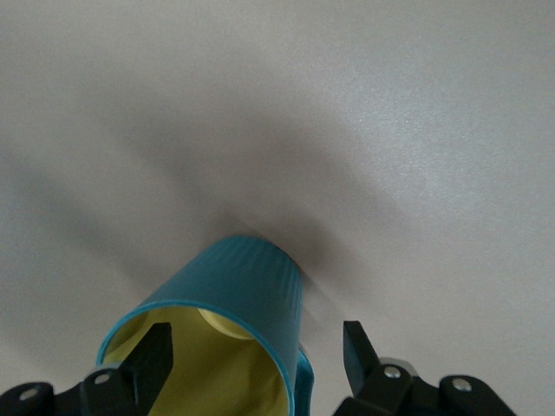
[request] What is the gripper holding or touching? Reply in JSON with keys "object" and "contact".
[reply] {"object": "cup", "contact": "one finger reaches over the cup's opening, but it's unclear whether it touches"}
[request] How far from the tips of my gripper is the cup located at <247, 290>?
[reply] 31 mm
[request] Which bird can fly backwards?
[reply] The hummingbird.
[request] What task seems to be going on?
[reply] The gripper seems to be about to grasp a cup by its wall, or to be letting go of it.
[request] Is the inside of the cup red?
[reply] No, it's yellow.
